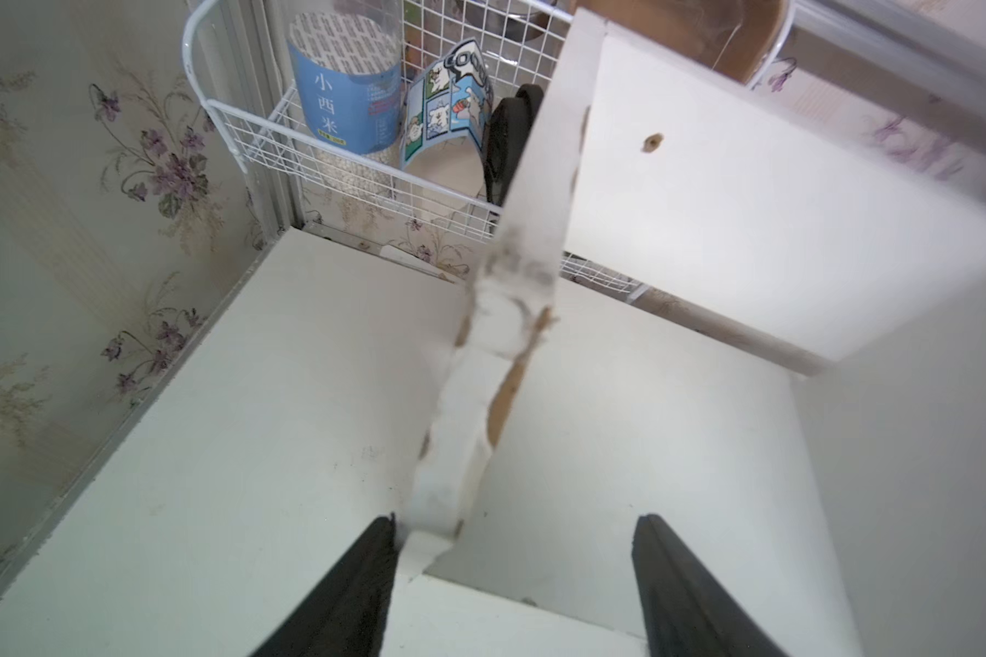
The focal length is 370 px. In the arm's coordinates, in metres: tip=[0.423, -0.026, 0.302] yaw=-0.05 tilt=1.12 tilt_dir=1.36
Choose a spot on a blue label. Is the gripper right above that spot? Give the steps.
Blue label: at (352, 105)
Where the gripper would land: (413, 586)
Error right in the picture ≈ -0.090 m
Error up in the picture ≈ 0.200 m
Picture right, in the arm's axes = (cos(yaw), sin(yaw)) = (cos(-0.05), sin(-0.05)) = (0.999, -0.050)
Picture up, in the arm's axes = (-sin(yaw), cos(yaw)) = (0.050, 0.999)
Move = error right · picture right + error up · picture up = -0.090 · (0.999, -0.050) + 0.200 · (0.050, 0.999) = (-0.080, 0.204) m
Target = tip + move = (0.423, -0.026) + (-0.080, 0.204) = (0.343, 0.178) m
Distance to move = √((-0.080)² + 0.204²) = 0.219 m
Lined up (within 0.02 m)? 0.219 ≥ 0.02, so no
